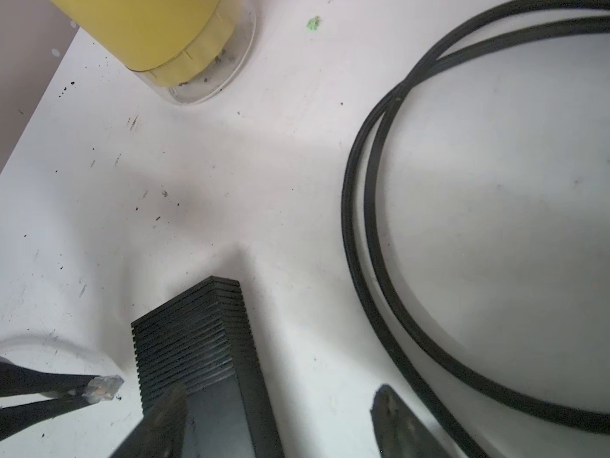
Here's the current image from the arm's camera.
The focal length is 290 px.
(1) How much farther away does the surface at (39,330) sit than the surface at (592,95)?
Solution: 101 millimetres
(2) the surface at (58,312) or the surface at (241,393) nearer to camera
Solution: the surface at (241,393)
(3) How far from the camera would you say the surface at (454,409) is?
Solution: 128 millimetres
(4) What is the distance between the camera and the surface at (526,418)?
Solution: 120 millimetres
